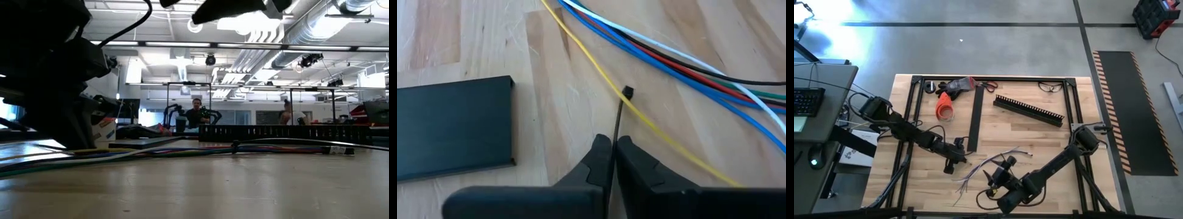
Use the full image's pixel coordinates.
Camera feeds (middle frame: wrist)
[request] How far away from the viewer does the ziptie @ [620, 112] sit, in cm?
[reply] approximately 11 centimetres
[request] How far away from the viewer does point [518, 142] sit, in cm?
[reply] approximately 11 centimetres
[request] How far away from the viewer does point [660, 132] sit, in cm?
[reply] approximately 11 centimetres
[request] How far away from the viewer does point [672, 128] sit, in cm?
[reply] approximately 11 centimetres
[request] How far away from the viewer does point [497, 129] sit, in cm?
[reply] approximately 10 centimetres
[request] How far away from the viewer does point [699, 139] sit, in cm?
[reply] approximately 11 centimetres
